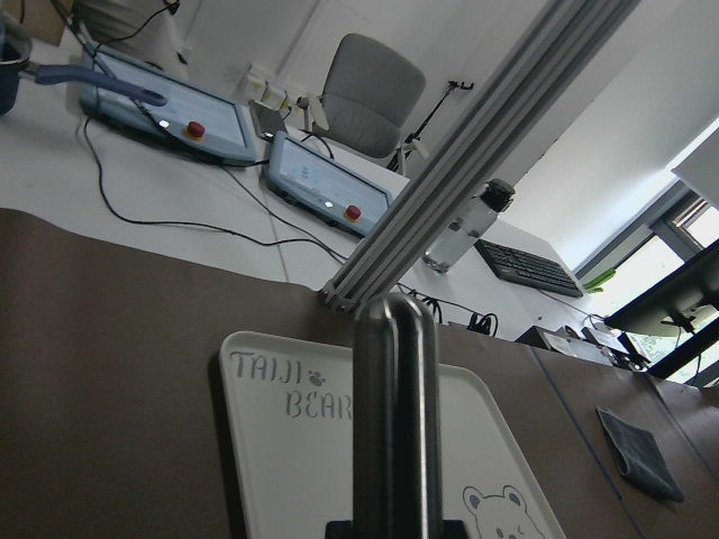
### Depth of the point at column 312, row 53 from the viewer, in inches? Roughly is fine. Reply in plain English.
The distance from the camera to the point at column 312, row 53 is 96 in.

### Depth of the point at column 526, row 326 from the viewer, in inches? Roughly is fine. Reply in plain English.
The distance from the camera to the point at column 526, row 326 is 48 in.

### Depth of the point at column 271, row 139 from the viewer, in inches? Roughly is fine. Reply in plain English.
The distance from the camera to the point at column 271, row 139 is 44 in.

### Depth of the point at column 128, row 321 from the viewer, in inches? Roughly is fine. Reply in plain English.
The distance from the camera to the point at column 128, row 321 is 18 in.

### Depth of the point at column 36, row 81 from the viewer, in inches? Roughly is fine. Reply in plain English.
The distance from the camera to the point at column 36, row 81 is 27 in.

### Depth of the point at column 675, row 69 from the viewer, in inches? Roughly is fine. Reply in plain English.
The distance from the camera to the point at column 675, row 69 is 88 in.

